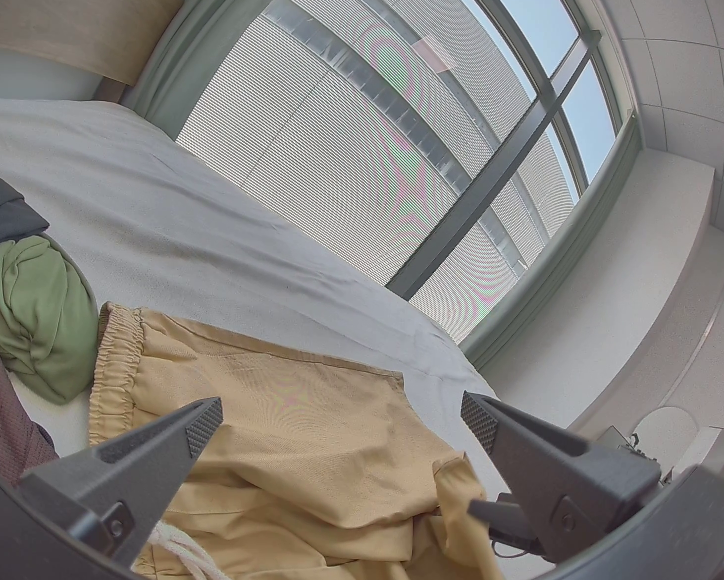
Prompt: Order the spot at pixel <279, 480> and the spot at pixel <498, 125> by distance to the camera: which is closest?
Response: Weighing the spot at pixel <279, 480> against the spot at pixel <498, 125> for camera distance, the nearer is the spot at pixel <279, 480>.

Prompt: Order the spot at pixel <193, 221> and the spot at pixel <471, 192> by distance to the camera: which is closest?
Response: Weighing the spot at pixel <193, 221> against the spot at pixel <471, 192> for camera distance, the nearer is the spot at pixel <193, 221>.

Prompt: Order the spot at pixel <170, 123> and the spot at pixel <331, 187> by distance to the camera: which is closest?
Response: Weighing the spot at pixel <170, 123> against the spot at pixel <331, 187> for camera distance, the nearer is the spot at pixel <170, 123>.

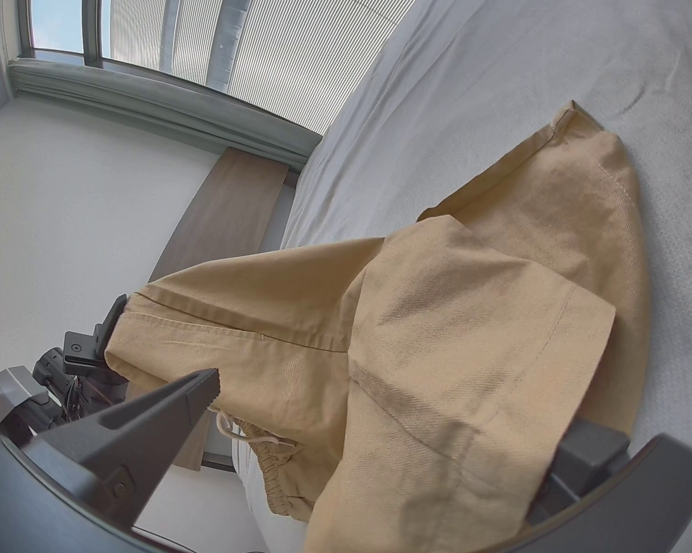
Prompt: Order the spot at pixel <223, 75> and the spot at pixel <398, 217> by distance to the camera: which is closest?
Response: Weighing the spot at pixel <223, 75> against the spot at pixel <398, 217> for camera distance, the nearer is the spot at pixel <398, 217>.

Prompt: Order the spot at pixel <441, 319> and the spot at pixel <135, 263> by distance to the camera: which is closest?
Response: Weighing the spot at pixel <441, 319> against the spot at pixel <135, 263> for camera distance, the nearer is the spot at pixel <441, 319>.

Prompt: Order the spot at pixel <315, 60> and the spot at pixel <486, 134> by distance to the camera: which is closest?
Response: Weighing the spot at pixel <315, 60> against the spot at pixel <486, 134> for camera distance, the nearer is the spot at pixel <486, 134>.

